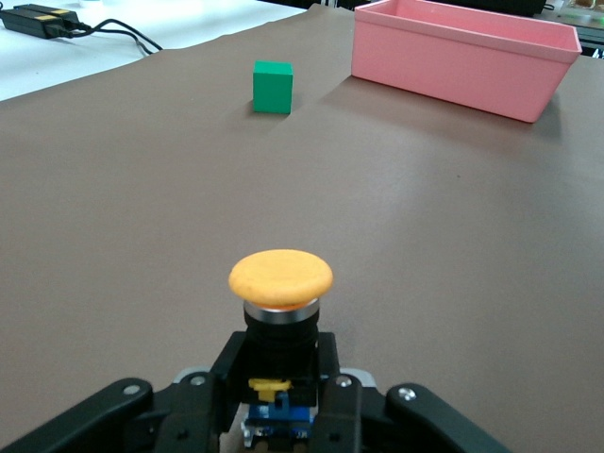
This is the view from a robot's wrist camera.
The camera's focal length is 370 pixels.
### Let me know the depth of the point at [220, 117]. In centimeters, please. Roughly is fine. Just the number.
45

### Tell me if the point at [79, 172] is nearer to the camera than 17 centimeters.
Nope.

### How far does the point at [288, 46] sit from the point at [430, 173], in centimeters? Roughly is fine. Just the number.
49

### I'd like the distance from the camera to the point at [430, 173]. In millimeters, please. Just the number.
391

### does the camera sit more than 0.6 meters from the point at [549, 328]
Nope.

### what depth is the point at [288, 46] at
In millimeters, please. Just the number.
732

